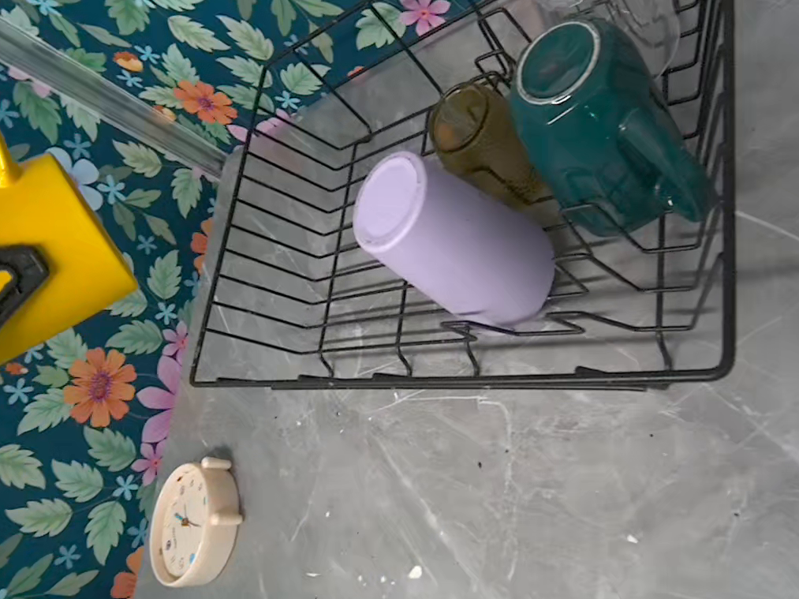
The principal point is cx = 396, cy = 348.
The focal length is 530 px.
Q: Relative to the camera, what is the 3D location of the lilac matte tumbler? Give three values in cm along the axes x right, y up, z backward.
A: 2.2, 5.0, -32.3
